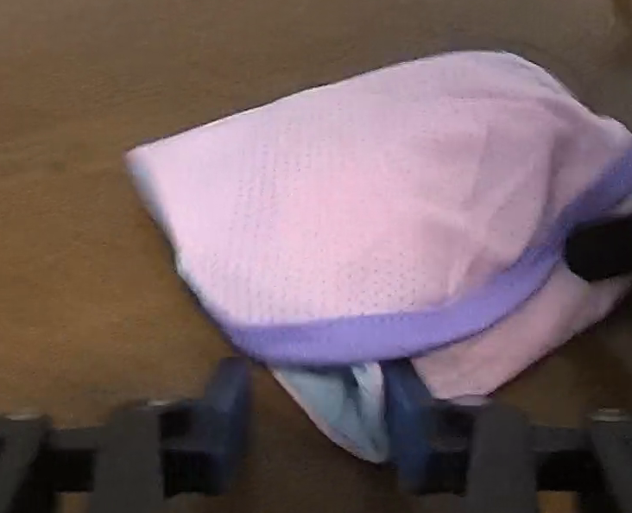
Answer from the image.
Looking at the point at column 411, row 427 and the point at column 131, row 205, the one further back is the point at column 131, row 205.
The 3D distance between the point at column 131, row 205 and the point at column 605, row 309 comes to 162 millimeters.
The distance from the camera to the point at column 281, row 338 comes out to 160 millimeters.
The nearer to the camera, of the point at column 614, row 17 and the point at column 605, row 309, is the point at column 605, row 309.
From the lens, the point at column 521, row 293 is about 170 millimeters away.
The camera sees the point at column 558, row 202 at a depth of 178 millimeters.
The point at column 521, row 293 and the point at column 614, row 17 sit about 280 millimeters from each other.
